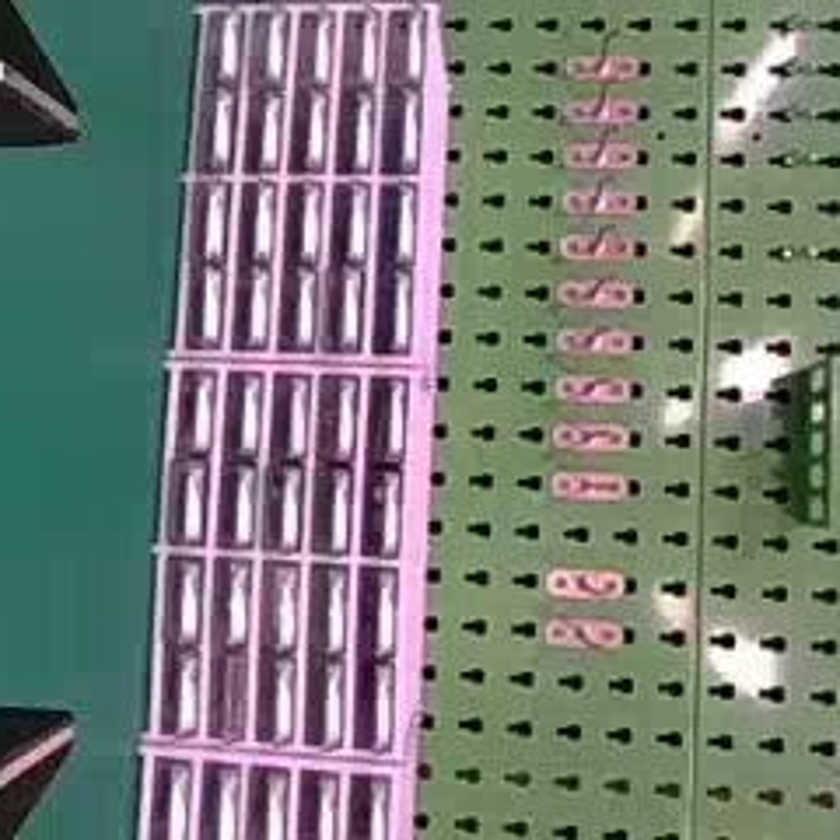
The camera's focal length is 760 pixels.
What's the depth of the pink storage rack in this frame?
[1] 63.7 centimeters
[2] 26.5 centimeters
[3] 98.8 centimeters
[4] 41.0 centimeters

[1]

